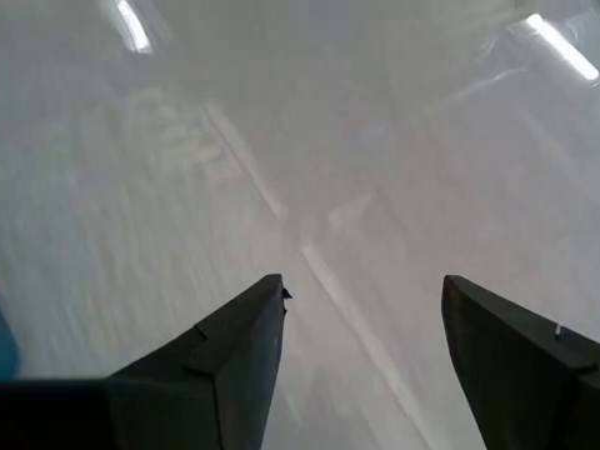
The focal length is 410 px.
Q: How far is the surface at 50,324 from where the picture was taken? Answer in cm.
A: 19.1
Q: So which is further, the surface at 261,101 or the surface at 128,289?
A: surface at 261,101
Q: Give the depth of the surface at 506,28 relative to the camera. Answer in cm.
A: 31.8
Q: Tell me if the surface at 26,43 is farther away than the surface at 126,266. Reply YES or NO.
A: YES.
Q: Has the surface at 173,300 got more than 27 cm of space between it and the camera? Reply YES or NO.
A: NO.
